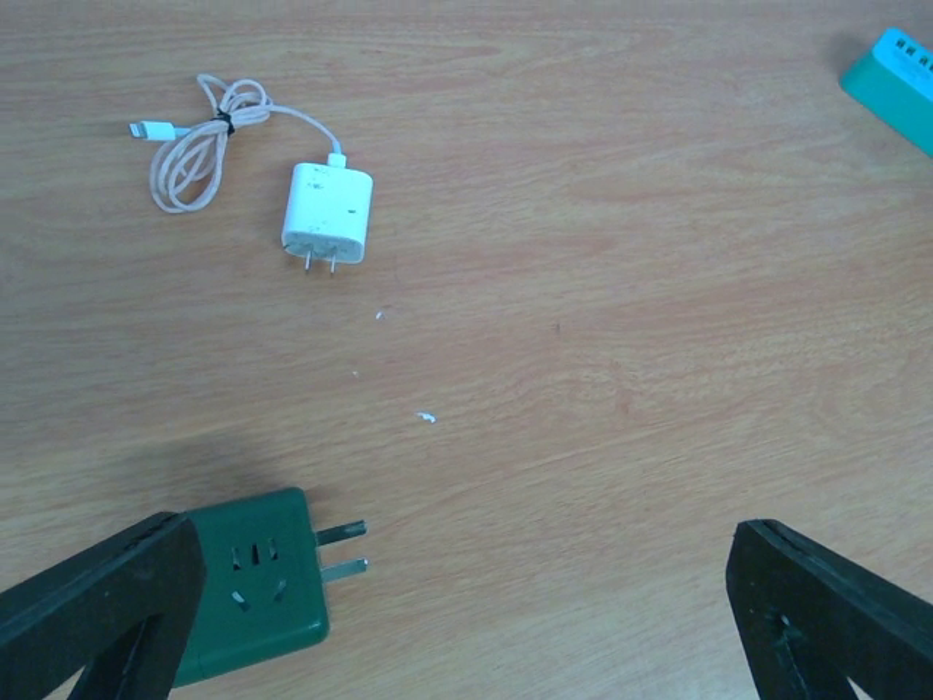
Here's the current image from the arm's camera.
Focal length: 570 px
- Which side of the frame, right or left, holds the white charger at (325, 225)?
= left
- Bucketing x into two bins where bin 0 is the right half, which does the green adapter plug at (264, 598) fall in, column 0 or column 1?
= column 1
- Which way should I slide the crop box to centre the green adapter plug, left or right?
= left
- Using clock directions with 12 straight ahead, is the white charger nearer 9 o'clock or 3 o'clock for someone behind the camera facing the same way?
= 9 o'clock
